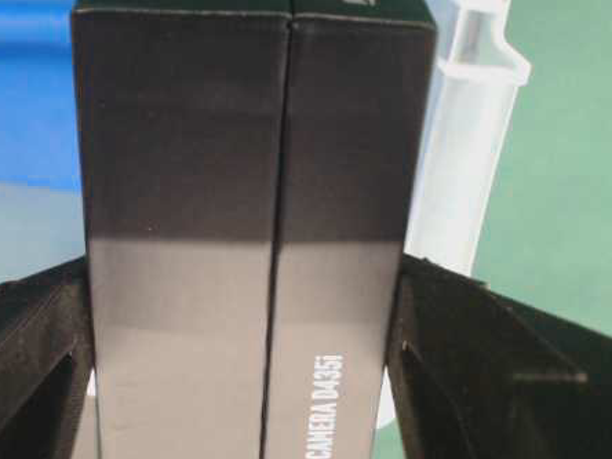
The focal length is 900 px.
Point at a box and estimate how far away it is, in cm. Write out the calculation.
Location: (248, 164)
Opposite edges: (84, 214), (408, 214)
Size in the image = 408 - 84 = 324 px
Physical size: about 4.5 cm
Distance = focal length * physical size / size in the image = 900 * 4.5 / 324 = 12.5 cm
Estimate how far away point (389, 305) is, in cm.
13.8
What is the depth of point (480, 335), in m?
0.11
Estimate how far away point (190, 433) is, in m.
0.15
